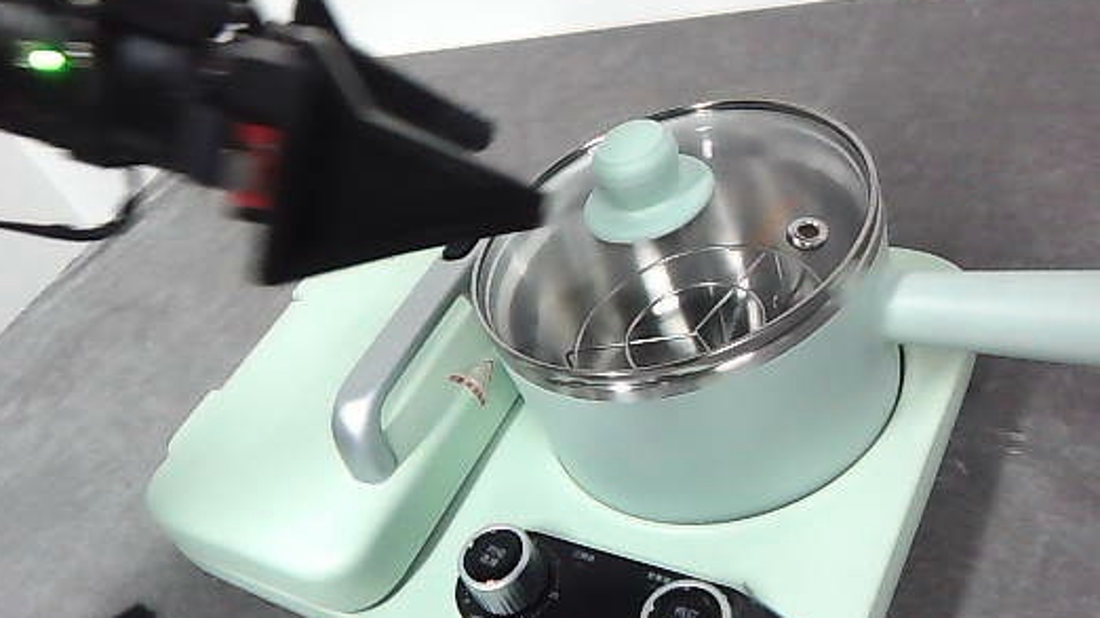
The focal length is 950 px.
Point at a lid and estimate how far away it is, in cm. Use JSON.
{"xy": [709, 230], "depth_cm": 35.8}
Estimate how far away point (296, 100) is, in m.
0.256
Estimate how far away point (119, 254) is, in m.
0.937
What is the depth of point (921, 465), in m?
0.363
